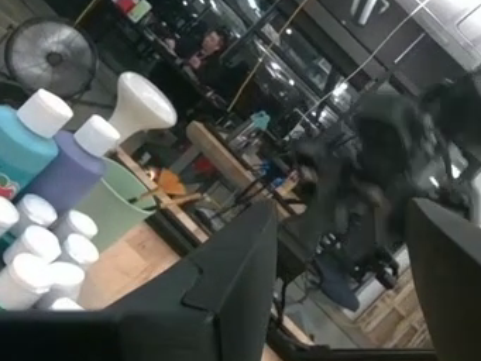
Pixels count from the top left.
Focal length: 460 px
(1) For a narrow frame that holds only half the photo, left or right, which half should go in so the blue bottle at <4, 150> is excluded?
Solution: Right.
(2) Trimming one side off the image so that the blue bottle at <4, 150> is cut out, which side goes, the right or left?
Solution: Left.
